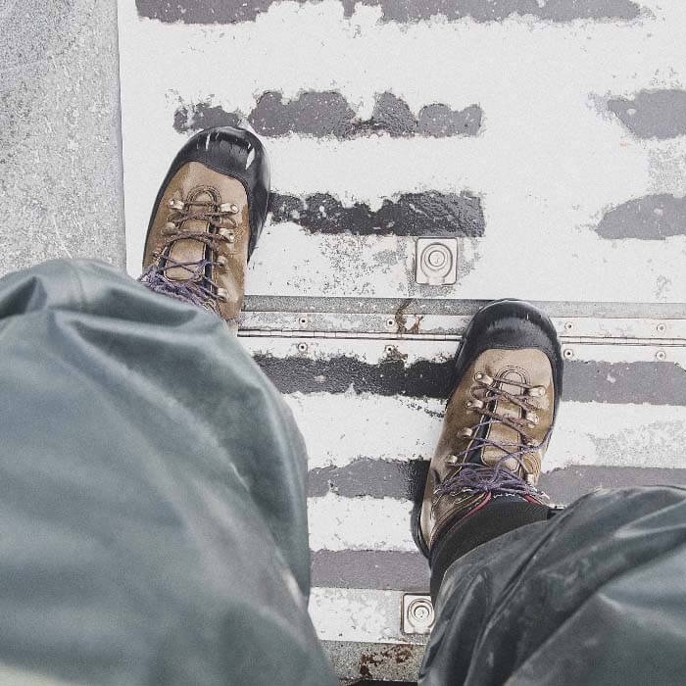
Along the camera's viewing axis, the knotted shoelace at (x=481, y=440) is sixty-nine centimetres out.
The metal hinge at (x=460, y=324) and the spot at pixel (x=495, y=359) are five centimetres apart.
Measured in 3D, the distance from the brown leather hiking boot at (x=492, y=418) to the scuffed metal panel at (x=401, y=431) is nine centimetres.
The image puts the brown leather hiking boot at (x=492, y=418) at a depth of seventy centimetres.
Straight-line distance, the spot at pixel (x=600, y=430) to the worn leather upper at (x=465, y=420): fourteen centimetres.
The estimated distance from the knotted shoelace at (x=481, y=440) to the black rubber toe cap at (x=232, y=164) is thirty-four centimetres.
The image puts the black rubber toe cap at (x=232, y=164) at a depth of sixty-eight centimetres.
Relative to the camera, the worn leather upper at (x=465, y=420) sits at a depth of sixty-nine centimetres.
